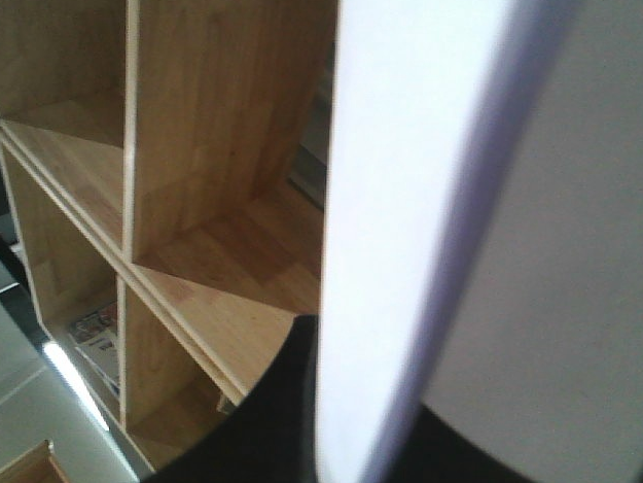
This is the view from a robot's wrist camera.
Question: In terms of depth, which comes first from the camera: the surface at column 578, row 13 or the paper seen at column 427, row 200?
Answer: the paper seen at column 427, row 200

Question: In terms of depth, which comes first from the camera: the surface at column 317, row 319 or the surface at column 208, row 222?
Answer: the surface at column 317, row 319

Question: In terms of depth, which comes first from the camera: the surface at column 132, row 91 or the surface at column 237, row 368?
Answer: the surface at column 132, row 91

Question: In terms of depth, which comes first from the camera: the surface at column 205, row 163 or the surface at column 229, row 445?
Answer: the surface at column 229, row 445

